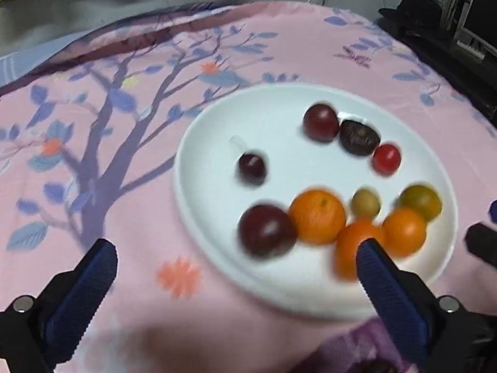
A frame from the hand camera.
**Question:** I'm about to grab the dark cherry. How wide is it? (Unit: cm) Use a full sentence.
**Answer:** To fit around the dark cherry, the fingers should spread 2.5 centimeters.

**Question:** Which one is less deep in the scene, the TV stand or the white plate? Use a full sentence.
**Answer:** In the depth comparison of the TV stand and the white plate, the closer one is the white plate.

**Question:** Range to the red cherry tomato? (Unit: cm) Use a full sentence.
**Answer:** Relative to the camera, the red cherry tomato sits at a depth of 26.5 centimeters.

